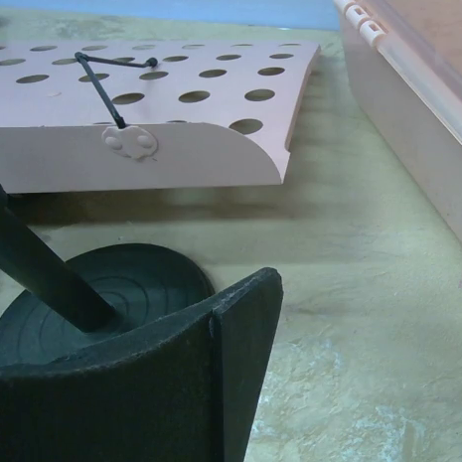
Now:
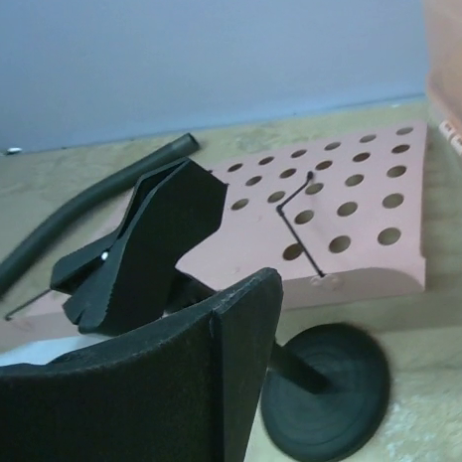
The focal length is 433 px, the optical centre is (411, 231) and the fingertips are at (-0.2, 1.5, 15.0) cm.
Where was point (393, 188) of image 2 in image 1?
[263, 84]
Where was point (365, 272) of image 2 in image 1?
[192, 129]
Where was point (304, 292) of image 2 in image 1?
[92, 157]
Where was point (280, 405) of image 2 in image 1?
[26, 343]
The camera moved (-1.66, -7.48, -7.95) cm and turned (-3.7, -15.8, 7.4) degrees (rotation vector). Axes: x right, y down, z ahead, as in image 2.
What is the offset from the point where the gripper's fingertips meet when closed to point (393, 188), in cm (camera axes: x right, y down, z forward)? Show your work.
Same point in image 1: (263, 84)
Lens distortion: small
Without the rotation = (263, 84) rotated by (3.7, 15.8, -7.4) degrees = (367, 74)
Parallax in y = 74 - 188 = -114 px
Pixels from centre = 74 - 231 = -157 px
Depth = (focal length * move down - pixels from centre * move ahead) / parallax = (433 * (-7.48) - (-157) * (-7.95)) / (-114) = (-3238.84 - 1248.15) / (-114) = -4486.99 / (-114) = 39.4 cm
Right of the camera = (x - centre x) * depth / focal length = (393 - 411) * 39.4 / 433 = -1.6 cm
Down from the camera = (y - centre y) * depth / focal length = (188 - 231) * 39.4 / 433 = -3.9 cm
From the fingertips = (right, down, depth) - fingertips = (-1.6, -3.9, 39.4) - (-0.2, 1.5, 15.0) = (-1.4, -5.4, 24.4) cm
If I closed now, would that point be between the fingertips? no
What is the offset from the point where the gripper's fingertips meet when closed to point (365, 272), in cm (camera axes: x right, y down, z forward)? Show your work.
Same point in image 1: (192, 129)
Lens distortion: small
Without the rotation = (192, 129) rotated by (3.7, 15.8, -7.4) degrees = (313, 130)
Parallax in y = 130 - 272 = -142 px
Pixels from centre = 130 - 231 = -101 px
Depth = (focal length * move down - pixels from centre * move ahead) / parallax = (433 * (-7.48) - (-101) * (-7.95)) / (-142) = (-3238.84 - 802.95) / (-142) = -4041.79 / (-142) = 28.5 cm
Right of the camera = (x - centre x) * depth / focal length = (365 - 411) * 28.5 / 433 = -3.0 cm
Down from the camera = (y - centre y) * depth / focal length = (272 - 231) * 28.5 / 433 = 2.7 cm
From the fingertips = (right, down, depth) - fingertips = (-3.0, 2.7, 28.5) - (-0.2, 1.5, 15.0) = (-2.8, 1.2, 13.5) cm
If I closed now, would that point be between the fingertips? no
